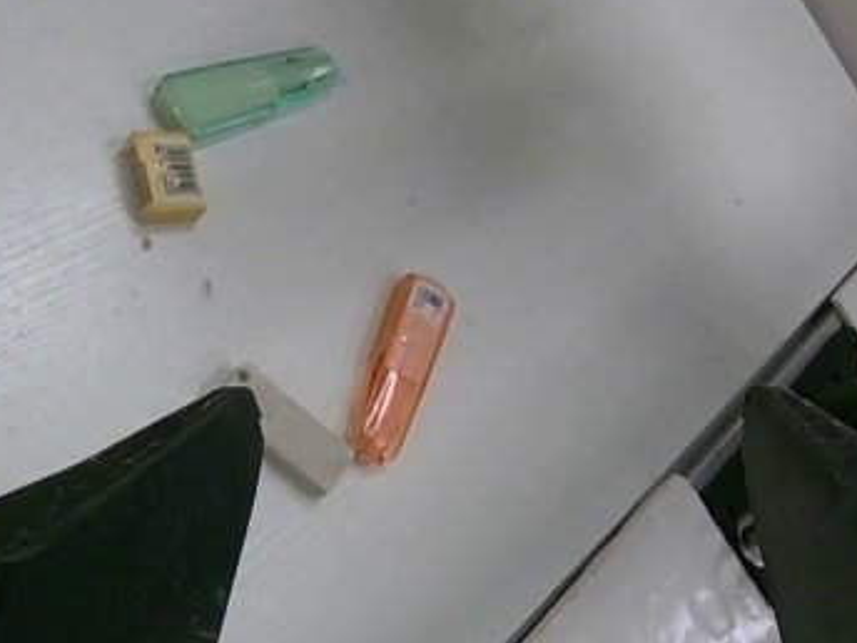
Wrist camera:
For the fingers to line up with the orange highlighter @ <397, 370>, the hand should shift 4.8 cm left.
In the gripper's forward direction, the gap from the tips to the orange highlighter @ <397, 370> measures 14.5 cm.
